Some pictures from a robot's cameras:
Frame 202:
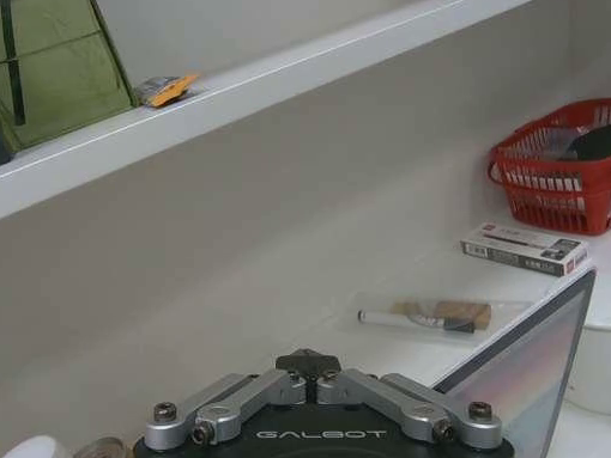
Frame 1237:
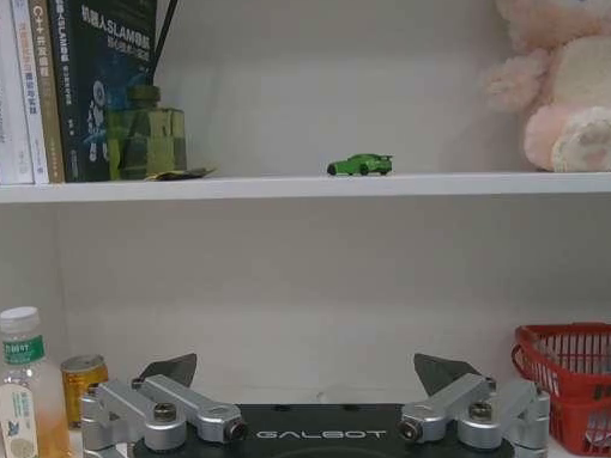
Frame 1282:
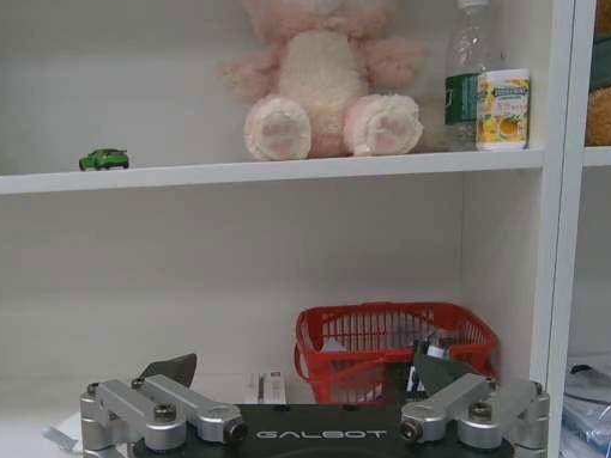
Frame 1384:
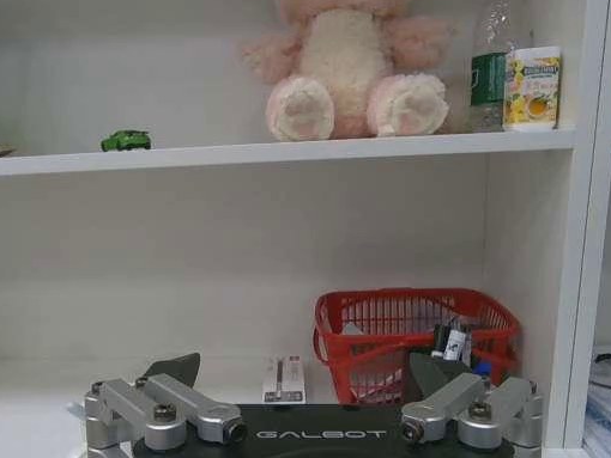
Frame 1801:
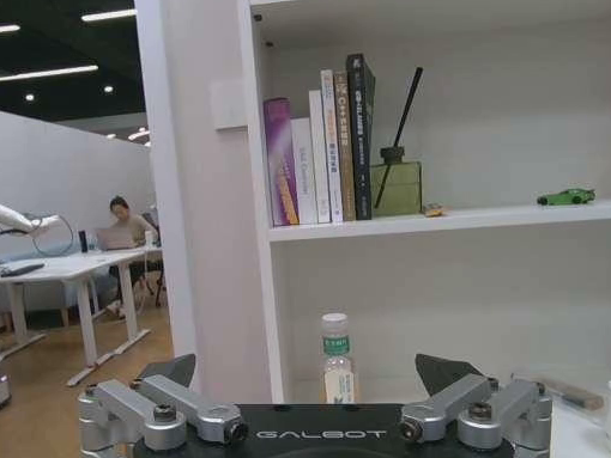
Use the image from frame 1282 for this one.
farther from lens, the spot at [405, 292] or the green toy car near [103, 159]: the spot at [405, 292]
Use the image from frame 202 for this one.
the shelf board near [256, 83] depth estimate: 10in
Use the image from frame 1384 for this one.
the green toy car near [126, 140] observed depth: 21in
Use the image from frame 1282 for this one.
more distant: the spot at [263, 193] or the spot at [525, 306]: the spot at [263, 193]
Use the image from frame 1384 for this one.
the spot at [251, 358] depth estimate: 30in
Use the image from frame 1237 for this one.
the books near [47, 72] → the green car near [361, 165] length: 15in
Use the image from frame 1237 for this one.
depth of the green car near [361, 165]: 21in
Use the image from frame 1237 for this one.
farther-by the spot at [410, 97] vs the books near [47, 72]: 6in
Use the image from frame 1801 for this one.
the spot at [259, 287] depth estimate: 39in
